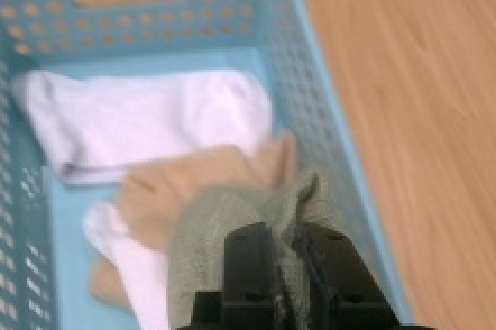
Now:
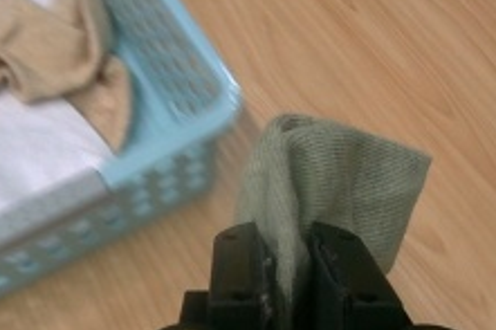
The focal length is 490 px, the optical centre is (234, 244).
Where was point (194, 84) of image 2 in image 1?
hidden
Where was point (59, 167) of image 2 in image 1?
out of view
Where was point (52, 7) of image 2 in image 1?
[257, 167]
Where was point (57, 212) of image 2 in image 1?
out of view
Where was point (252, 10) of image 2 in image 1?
[421, 207]
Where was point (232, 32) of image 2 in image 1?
[399, 225]
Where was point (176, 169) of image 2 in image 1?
out of view
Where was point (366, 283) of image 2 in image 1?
on the gripper
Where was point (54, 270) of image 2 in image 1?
out of view
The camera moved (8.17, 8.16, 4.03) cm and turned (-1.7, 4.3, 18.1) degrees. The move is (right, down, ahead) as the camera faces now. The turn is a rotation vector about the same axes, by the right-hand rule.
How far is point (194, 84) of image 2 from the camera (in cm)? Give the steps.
Match in image 1: hidden, so can't triangulate
Depth by eye: about 22.7 cm
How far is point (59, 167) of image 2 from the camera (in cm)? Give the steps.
Match in image 1: out of view, so can't triangulate
Depth by eye: about 24.0 cm
